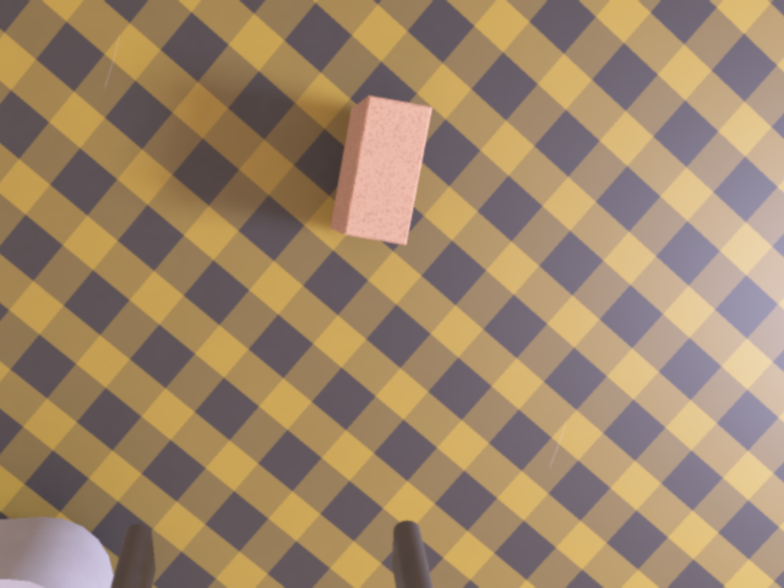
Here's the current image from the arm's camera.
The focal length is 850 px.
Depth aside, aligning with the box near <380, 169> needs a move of 5cm to the right and 2cm up.
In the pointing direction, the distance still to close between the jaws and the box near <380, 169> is 24cm.
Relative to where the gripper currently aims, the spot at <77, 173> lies 11cm to the left and 1cm up.
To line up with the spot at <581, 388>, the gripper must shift right.
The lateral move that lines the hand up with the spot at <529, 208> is 13cm to the right.
